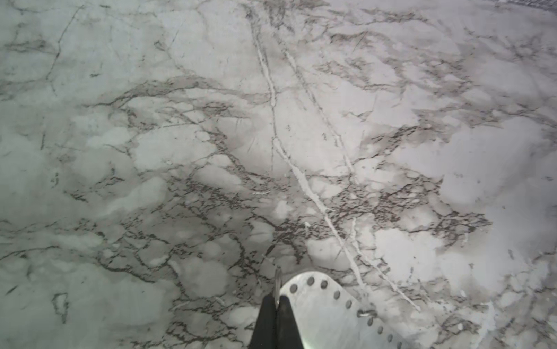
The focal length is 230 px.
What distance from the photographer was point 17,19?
18.7 centimetres

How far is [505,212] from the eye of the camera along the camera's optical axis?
231 mm

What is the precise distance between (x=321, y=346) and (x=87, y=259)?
0.157 metres

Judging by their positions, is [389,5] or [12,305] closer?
[12,305]

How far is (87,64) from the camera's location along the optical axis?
18.7cm

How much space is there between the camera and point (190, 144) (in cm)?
18.3

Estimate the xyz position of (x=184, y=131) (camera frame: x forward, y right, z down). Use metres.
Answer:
(0.186, -0.076, -0.033)

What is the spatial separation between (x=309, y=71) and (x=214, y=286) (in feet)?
0.664

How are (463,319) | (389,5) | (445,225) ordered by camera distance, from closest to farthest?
1. (463,319)
2. (445,225)
3. (389,5)

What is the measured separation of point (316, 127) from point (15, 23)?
26.2cm

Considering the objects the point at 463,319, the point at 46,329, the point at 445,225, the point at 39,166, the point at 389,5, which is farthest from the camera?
the point at 389,5

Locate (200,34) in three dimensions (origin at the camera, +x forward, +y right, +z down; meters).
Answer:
(0.224, -0.076, -0.126)

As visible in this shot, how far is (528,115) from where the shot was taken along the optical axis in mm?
294

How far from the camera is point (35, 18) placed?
19.1 centimetres

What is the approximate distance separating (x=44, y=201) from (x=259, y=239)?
0.144 metres

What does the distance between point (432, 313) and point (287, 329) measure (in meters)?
0.166

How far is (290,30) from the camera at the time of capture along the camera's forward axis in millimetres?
253

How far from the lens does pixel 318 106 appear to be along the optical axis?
225 millimetres

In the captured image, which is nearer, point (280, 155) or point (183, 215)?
point (183, 215)

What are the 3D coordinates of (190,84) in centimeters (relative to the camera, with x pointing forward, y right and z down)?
(20.2, -7.7, -7.4)

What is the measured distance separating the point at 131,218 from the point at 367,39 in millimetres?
297

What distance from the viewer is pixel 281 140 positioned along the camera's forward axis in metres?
0.203
